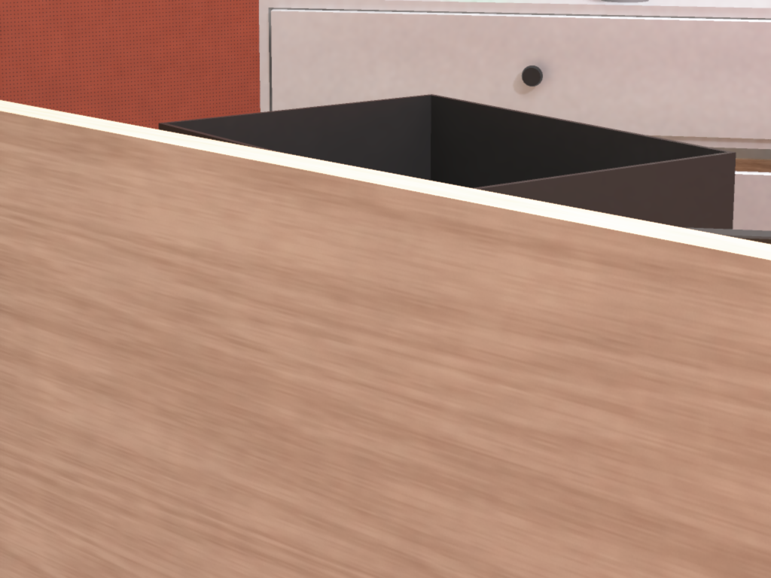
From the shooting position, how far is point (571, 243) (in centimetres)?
74.2

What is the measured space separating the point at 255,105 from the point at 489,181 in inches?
109.72

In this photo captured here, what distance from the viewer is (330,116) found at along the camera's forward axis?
187.0 cm

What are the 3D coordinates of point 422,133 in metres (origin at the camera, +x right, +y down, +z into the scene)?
(0.036, -0.148, 1.937)

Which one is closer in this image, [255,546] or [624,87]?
[255,546]

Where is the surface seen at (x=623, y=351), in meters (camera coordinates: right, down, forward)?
(0.086, 0.023, 0.733)

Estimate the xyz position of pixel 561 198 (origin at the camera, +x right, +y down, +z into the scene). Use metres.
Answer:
(0.132, -0.068, 1.525)

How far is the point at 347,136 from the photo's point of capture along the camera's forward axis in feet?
6.186

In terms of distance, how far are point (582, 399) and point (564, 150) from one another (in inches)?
41.50

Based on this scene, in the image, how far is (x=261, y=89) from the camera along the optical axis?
2737 mm

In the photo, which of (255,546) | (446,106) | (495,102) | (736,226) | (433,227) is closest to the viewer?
(433,227)

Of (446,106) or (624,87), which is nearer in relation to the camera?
(446,106)

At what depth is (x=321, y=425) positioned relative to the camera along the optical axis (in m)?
0.861

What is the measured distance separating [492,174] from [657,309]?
1162mm

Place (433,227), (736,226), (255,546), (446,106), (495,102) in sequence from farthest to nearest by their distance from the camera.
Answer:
(495,102) → (736,226) → (446,106) → (255,546) → (433,227)

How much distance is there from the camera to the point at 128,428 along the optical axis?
963 mm

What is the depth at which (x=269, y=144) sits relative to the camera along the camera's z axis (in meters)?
1.836

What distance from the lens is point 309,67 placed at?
270.5 cm

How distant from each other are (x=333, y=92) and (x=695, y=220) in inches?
45.49

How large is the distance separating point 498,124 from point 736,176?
69.3cm

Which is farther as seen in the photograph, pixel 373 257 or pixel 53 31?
pixel 53 31

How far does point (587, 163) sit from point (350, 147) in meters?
0.243

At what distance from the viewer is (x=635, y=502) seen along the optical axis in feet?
2.431
